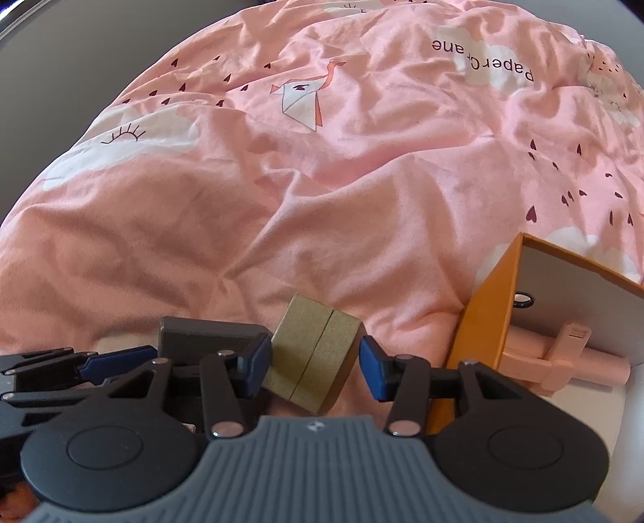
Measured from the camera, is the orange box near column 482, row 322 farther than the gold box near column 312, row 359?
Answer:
yes
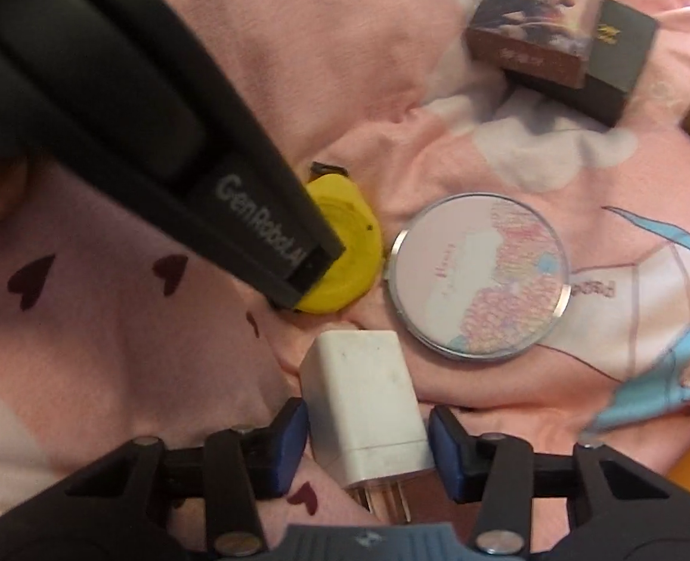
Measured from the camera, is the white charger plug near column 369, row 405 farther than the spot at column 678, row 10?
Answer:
no
